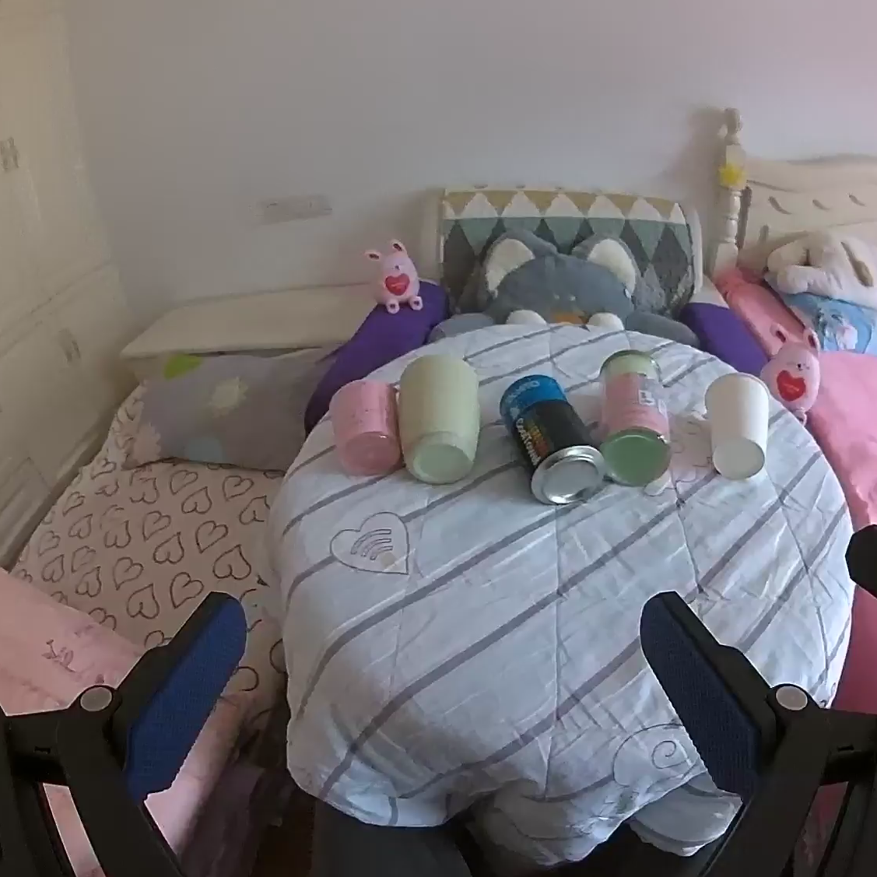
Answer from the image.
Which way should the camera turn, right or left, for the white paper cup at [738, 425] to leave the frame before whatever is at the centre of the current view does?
Left.
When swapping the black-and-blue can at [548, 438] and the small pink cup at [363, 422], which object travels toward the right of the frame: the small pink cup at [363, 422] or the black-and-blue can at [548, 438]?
The small pink cup.
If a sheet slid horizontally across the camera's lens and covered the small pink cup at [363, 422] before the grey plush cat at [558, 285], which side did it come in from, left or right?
Left.
